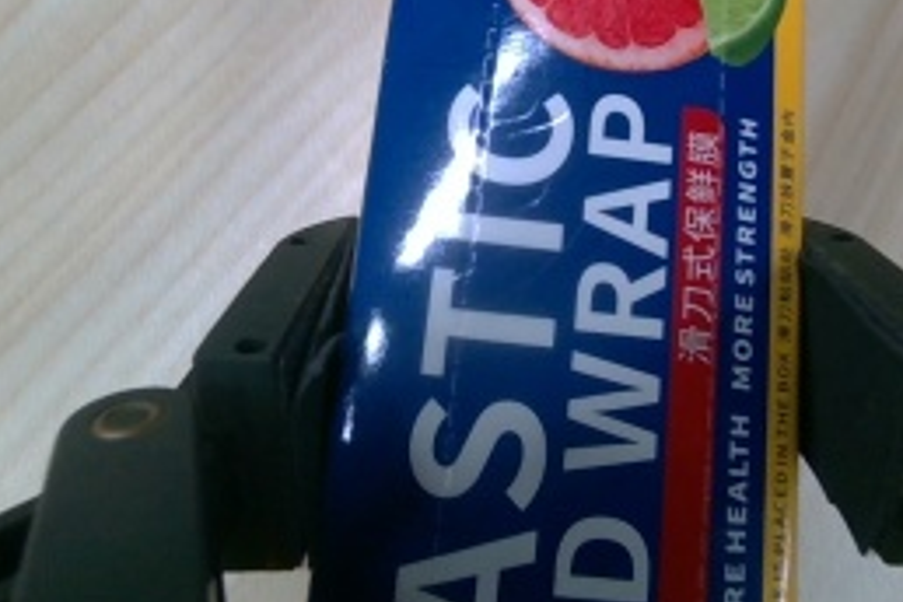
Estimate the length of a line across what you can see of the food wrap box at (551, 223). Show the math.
Actual span ≈ 4.3 cm
Endpoints: (361, 220), (799, 228)
Apparent span = √((799 − 361)² + (228 − 220)²) = 438 px
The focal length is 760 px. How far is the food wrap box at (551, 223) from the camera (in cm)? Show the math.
Distance = focal length × actual span / apparent span = 760 × 4.3 / 438 = 7.5 cm
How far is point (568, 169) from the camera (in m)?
0.084
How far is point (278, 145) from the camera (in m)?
0.138
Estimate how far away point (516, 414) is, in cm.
7.4
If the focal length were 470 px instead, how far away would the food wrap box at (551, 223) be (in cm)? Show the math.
Distance = focal length × actual span / apparent span = 470 × 4.3 / 438 = 4.6 cm
